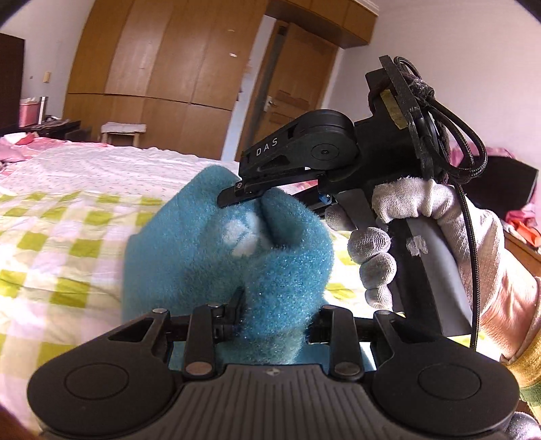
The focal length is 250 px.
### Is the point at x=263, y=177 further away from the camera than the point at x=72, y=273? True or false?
false

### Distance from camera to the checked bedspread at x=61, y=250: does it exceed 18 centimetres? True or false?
true

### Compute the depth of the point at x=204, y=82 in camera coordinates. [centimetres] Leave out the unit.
191.6

